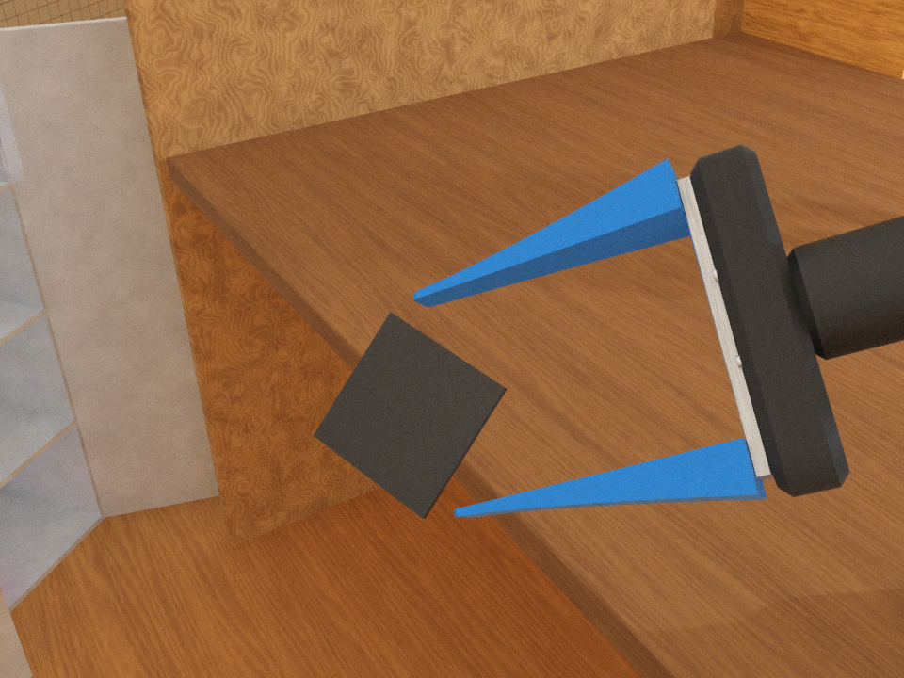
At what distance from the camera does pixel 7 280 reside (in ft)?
4.812

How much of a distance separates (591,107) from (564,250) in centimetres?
103.5

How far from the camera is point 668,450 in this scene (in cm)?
75.0

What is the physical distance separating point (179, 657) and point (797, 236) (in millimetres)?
997

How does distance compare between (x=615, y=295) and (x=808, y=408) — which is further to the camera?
(x=615, y=295)

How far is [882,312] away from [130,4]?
1.047m

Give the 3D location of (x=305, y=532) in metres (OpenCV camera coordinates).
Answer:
(-0.236, 0.311, 1.641)

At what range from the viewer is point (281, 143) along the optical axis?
1.313 metres

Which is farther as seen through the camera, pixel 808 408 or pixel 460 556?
pixel 460 556

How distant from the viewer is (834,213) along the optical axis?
1.086 metres

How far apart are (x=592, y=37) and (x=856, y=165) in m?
0.502

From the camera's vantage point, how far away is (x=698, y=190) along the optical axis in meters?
0.389

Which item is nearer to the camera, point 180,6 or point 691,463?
point 691,463

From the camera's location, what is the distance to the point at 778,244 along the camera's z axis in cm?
37.4

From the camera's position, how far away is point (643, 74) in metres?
1.511

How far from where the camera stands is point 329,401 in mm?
1591

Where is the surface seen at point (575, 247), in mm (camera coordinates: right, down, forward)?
(49, -37, 407)
